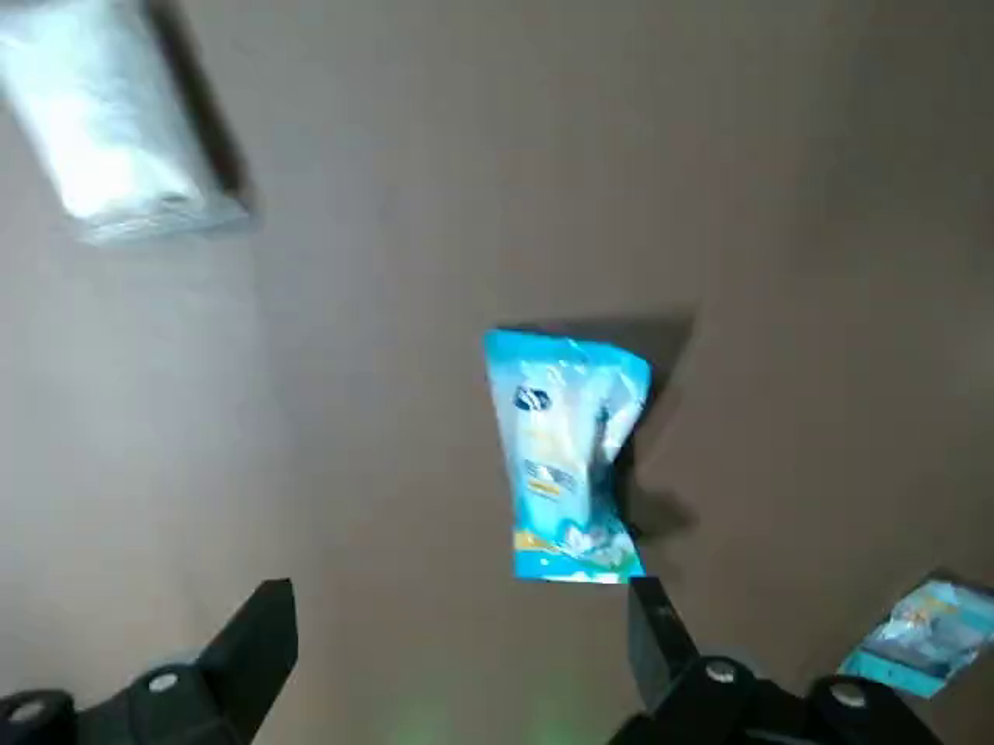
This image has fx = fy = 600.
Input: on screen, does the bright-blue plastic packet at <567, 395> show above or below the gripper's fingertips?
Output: above
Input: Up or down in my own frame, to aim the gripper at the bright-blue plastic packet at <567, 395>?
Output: up
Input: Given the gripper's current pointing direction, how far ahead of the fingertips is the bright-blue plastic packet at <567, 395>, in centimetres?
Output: 18.7 centimetres
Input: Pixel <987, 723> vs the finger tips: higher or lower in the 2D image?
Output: lower
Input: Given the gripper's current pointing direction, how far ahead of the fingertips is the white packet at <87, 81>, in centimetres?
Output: 14.1 centimetres
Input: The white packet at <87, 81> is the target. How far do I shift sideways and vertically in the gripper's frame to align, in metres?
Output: 0.182 metres left and 0.175 metres up
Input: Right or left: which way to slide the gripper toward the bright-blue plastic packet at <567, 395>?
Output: right
